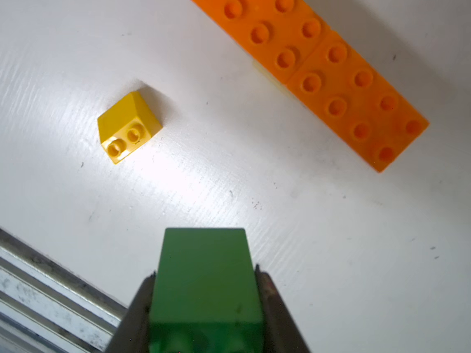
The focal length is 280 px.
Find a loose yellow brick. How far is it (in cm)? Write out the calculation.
Location: (129, 126)
Edge pixels: (111, 107), (140, 146)
Apparent size = √((140 - 111)² + (146 - 107)²) = 49 px
Physical size ≈ 3.2 cm
Distance from the camera = focal length × physical size / apparent size = 280 × 3.2 / 49 = 18.3 cm
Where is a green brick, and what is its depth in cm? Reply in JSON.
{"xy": [205, 268], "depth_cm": 9.2}
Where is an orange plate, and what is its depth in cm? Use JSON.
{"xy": [304, 46], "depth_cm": 13.1}
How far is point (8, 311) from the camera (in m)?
0.24
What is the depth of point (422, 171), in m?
0.20
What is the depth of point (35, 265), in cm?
23.4
